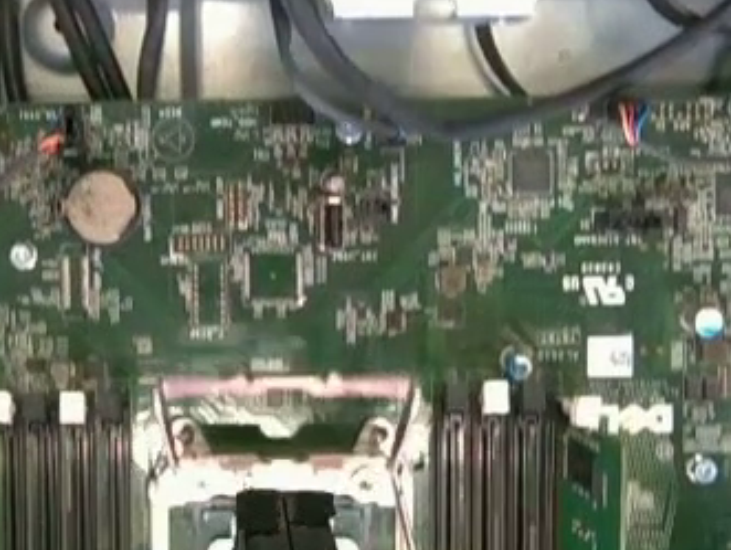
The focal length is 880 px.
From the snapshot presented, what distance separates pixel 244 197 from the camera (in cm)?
24.9

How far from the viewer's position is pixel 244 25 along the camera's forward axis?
10.10 inches

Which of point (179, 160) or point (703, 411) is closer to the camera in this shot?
point (179, 160)

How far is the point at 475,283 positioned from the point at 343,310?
39 millimetres

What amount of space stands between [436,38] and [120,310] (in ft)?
0.406

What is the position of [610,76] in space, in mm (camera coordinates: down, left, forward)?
(-55, -66, 247)

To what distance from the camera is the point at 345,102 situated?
9.95 inches

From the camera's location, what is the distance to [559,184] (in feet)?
0.853

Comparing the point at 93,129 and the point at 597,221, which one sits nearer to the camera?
the point at 93,129

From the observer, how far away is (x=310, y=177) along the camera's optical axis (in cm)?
25.1

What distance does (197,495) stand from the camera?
0.252 meters

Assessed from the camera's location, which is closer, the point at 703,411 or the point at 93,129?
the point at 93,129

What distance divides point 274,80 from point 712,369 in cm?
15.2

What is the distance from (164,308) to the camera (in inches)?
9.83

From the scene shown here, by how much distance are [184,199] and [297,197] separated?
0.106ft

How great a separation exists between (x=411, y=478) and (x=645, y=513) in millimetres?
69

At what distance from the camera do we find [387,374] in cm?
26.0

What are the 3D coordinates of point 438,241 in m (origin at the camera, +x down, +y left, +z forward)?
(-0.010, -0.020, 0.257)

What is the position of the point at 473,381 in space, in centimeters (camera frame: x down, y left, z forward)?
(2.9, -2.9, 25.6)

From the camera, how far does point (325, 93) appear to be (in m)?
0.255

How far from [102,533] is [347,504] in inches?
2.81
